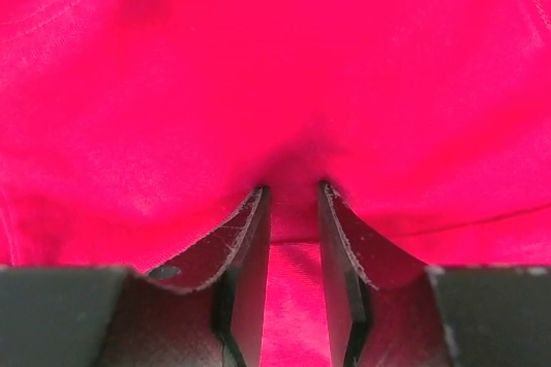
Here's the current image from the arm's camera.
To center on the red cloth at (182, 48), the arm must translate left.
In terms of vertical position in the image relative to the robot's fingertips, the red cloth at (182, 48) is further up.
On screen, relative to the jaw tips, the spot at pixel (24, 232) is lower.
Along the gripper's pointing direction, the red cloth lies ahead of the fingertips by 3.3 cm.
